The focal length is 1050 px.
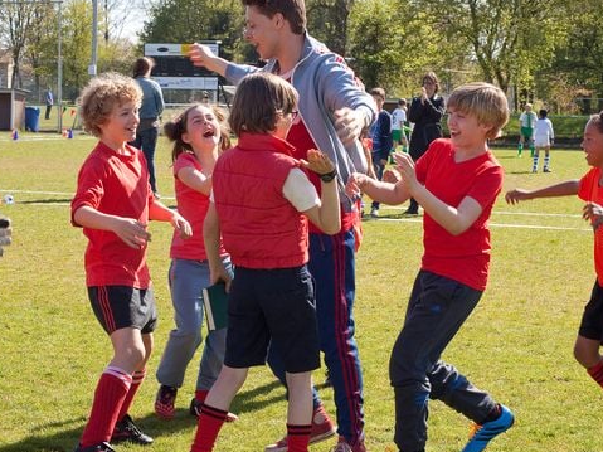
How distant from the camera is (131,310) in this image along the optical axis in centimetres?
468

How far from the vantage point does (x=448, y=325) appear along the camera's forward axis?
4.75m

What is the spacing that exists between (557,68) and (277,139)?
223 ft

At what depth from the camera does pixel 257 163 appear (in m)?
4.33

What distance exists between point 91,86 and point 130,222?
892 mm

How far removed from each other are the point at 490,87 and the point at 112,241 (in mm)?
1867

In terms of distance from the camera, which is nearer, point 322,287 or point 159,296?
point 322,287

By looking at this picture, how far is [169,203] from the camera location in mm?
16230

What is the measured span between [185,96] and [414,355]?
52434 millimetres

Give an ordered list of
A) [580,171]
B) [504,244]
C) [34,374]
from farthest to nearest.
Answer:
[580,171] → [504,244] → [34,374]

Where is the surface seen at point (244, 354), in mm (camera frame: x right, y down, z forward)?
(-243, 551, 4500)

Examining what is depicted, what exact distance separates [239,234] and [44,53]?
231 ft

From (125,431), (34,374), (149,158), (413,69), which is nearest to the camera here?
(125,431)

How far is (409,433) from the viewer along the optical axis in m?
4.74

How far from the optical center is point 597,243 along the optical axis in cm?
540

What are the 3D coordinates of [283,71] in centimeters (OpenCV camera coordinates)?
(-8, -74, 501)

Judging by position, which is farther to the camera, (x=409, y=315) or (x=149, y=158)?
(x=149, y=158)

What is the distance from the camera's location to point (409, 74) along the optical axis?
65276 millimetres

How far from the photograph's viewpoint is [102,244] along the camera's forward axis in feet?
15.4

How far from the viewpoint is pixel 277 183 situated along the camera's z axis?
14.1 feet

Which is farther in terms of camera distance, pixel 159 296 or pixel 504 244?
pixel 504 244

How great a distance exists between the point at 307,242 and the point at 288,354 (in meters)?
0.52

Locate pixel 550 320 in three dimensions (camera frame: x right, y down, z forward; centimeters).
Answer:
(197, 75, 837)
